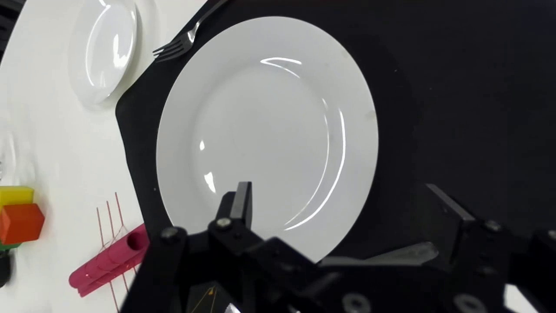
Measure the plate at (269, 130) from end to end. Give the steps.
Real size ≈ 18.1 cm
Edge pixels: (253, 210), (295, 19)
Size in pixels = √((295 − 253)² + (210 − 19)²) = 196 px
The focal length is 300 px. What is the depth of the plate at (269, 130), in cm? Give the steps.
Distance = focal length × real size / size in pixels = 300 × 18.1 / 196 = 27.7 cm
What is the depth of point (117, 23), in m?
0.451
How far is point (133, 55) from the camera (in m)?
0.418
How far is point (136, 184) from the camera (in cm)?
39.6
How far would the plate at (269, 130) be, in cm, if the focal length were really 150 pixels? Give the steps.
Distance = focal length × real size / size in pixels = 150 × 18.1 / 196 = 13.9 cm
